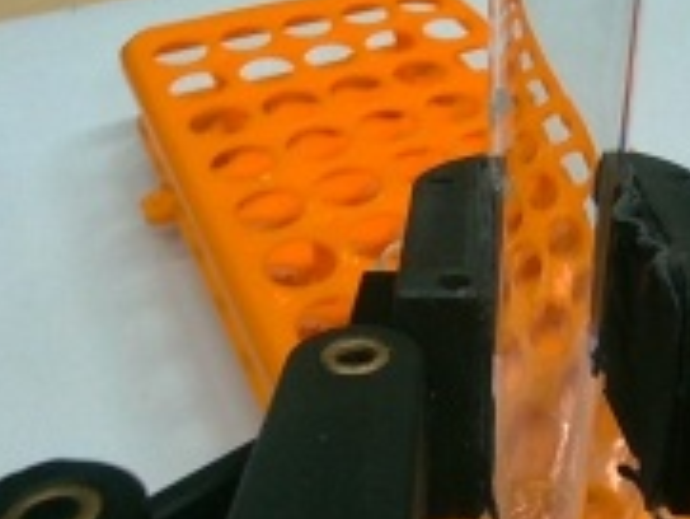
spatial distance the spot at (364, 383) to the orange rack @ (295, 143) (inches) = 7.3
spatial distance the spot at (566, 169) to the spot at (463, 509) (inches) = 1.4
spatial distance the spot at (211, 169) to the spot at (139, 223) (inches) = 2.7
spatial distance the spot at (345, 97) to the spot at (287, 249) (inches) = 2.8
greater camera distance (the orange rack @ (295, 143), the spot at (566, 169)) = orange rack @ (295, 143)
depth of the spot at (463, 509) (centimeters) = 8.2
